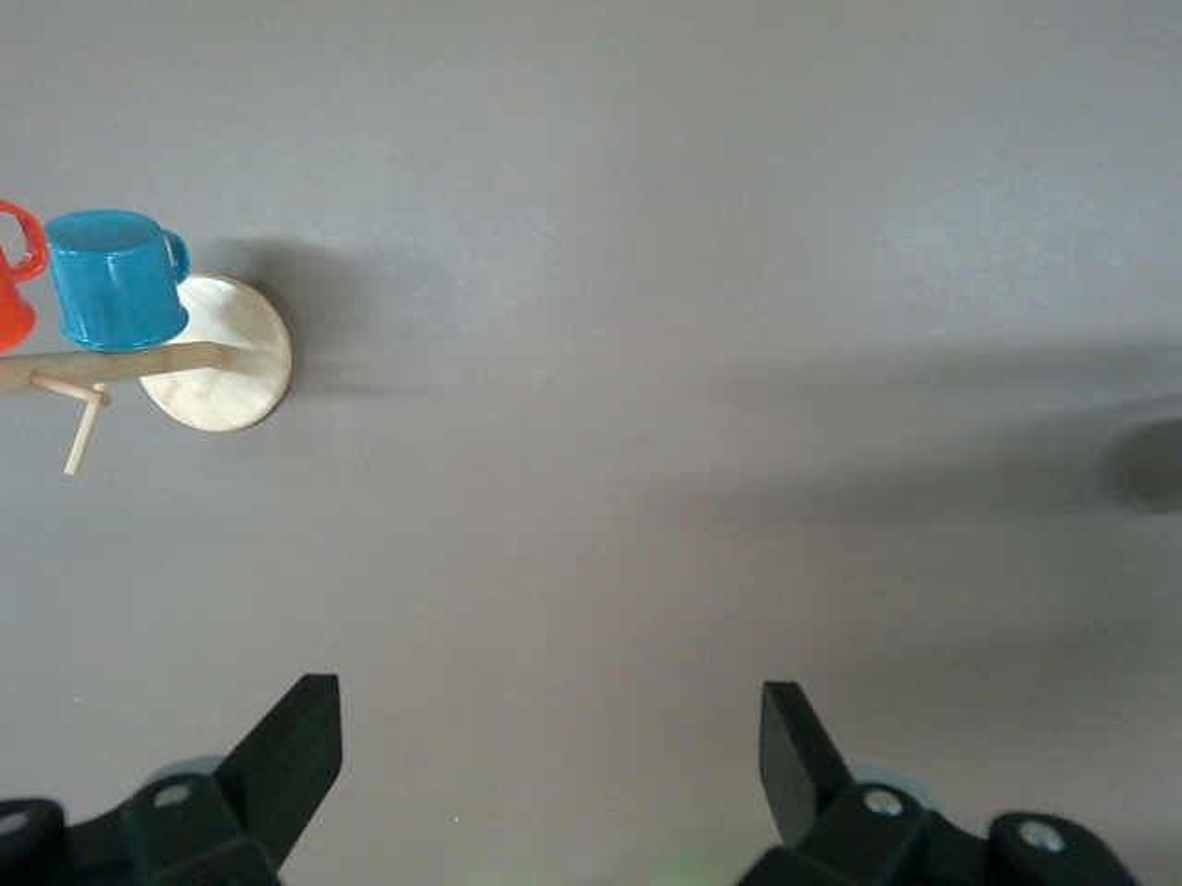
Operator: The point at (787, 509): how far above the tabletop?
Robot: It's 0.0 cm up.
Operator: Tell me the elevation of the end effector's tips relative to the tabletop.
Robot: I'd estimate 45.2 cm.
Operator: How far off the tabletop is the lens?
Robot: It's 60.1 cm up.
